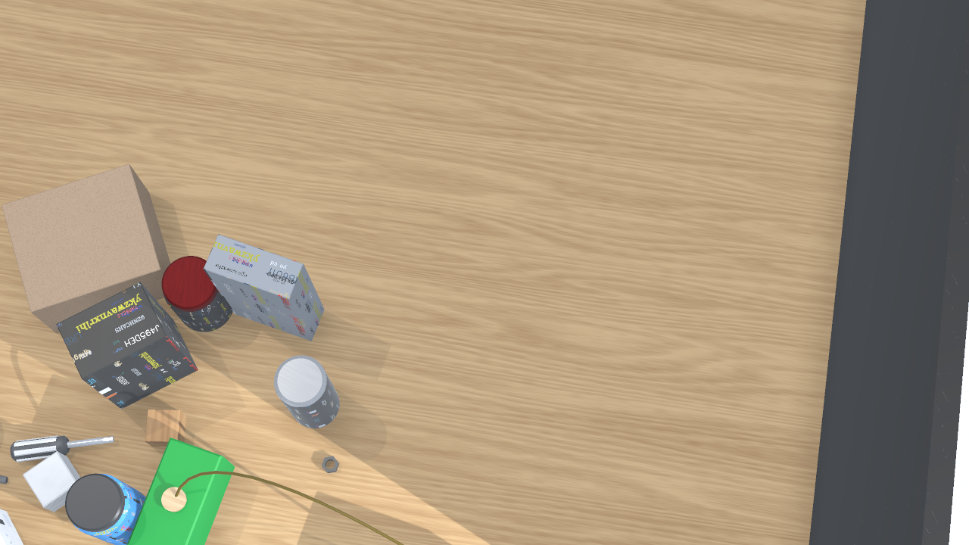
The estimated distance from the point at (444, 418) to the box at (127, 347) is 0.4m.
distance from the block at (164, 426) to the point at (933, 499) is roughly 0.8m
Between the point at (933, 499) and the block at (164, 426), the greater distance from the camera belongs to the block at (164, 426).
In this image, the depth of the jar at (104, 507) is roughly 1.5m.
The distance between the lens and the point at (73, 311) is 1.7m.
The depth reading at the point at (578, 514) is 1.7m.
